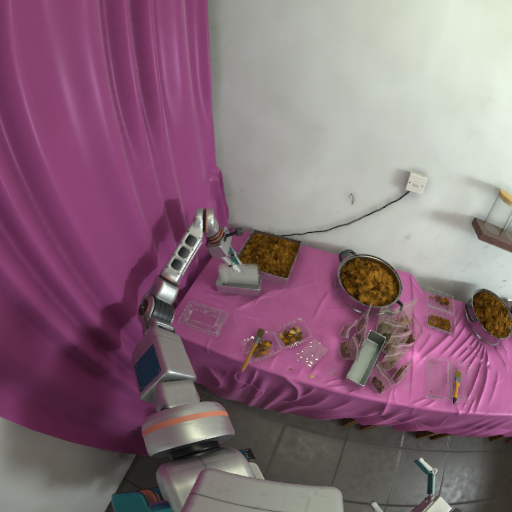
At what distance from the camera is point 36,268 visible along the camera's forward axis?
44.3 centimetres

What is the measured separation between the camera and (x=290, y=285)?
1129mm

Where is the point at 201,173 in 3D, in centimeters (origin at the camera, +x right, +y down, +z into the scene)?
(-23.3, -35.3, 102.7)

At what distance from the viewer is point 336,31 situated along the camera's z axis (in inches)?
23.97

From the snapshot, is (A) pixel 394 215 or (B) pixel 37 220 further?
(A) pixel 394 215

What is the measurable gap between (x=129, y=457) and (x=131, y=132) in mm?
1656

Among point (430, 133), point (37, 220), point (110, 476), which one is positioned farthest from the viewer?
point (110, 476)

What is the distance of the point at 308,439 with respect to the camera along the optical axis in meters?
1.217

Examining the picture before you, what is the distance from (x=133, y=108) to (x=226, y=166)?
2.147ft

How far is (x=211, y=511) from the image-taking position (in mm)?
155

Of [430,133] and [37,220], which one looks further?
[430,133]

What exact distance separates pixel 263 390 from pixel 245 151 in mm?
1082

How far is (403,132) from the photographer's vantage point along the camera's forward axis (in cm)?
77.1

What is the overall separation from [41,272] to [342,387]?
990mm

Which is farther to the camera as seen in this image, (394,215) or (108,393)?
(394,215)

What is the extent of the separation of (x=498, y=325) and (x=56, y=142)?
175.6 cm

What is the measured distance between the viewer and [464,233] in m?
0.903

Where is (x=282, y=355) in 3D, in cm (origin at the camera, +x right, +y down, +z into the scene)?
(9.9, 37.1, 89.0)

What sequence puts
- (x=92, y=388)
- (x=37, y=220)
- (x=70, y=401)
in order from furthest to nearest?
(x=92, y=388) > (x=70, y=401) > (x=37, y=220)

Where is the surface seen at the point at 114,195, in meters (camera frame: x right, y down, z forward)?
(-0.403, -0.172, 0.629)

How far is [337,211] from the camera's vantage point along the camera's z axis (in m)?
1.132

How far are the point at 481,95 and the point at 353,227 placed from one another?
2.792 feet

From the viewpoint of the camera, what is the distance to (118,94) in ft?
1.715
